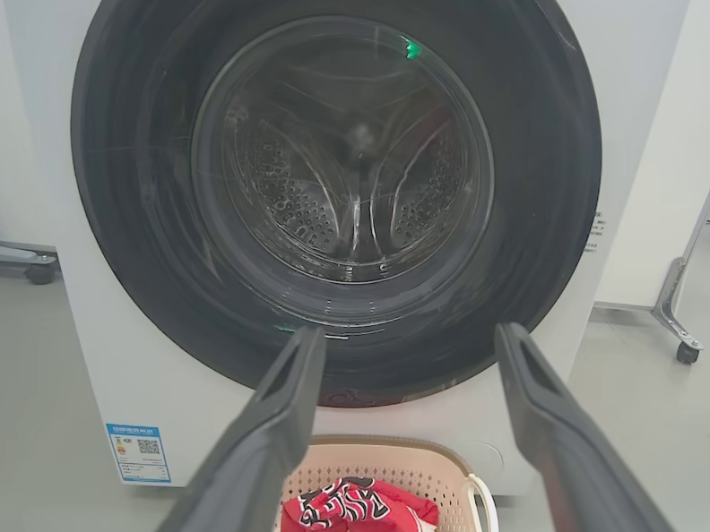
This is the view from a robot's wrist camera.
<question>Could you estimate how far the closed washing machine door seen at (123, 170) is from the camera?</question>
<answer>Around 0.406 metres</answer>
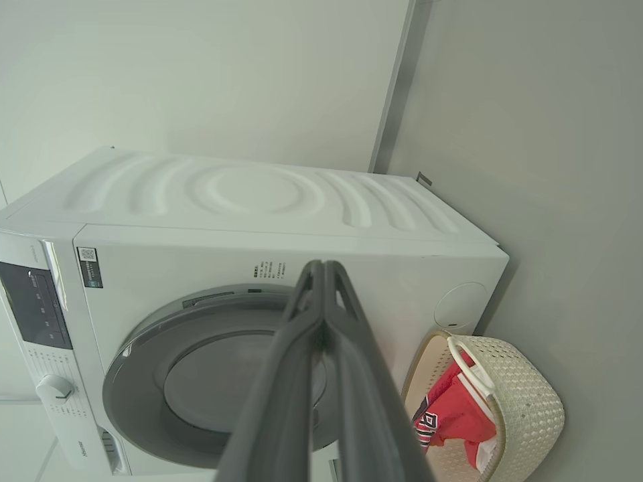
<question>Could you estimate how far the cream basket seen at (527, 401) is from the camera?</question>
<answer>Around 0.437 metres</answer>
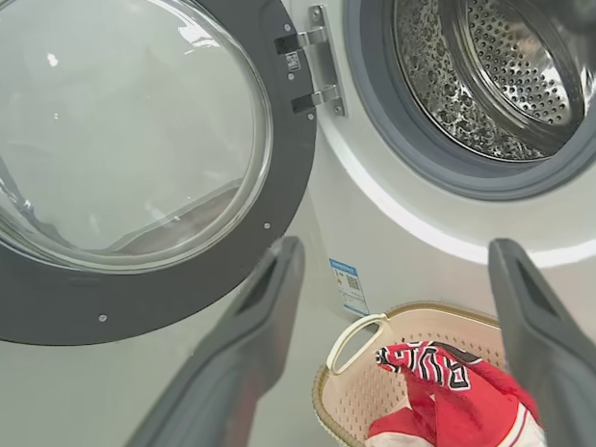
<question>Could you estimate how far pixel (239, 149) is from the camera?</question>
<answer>Around 0.515 metres</answer>
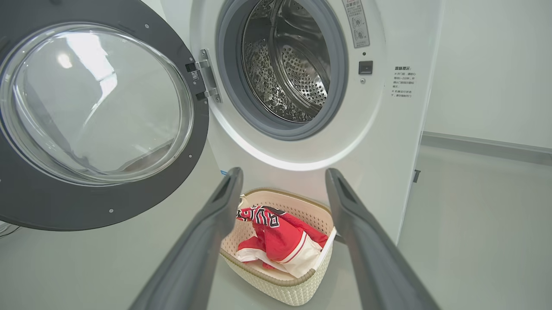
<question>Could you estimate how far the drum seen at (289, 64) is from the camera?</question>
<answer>Around 0.637 metres</answer>
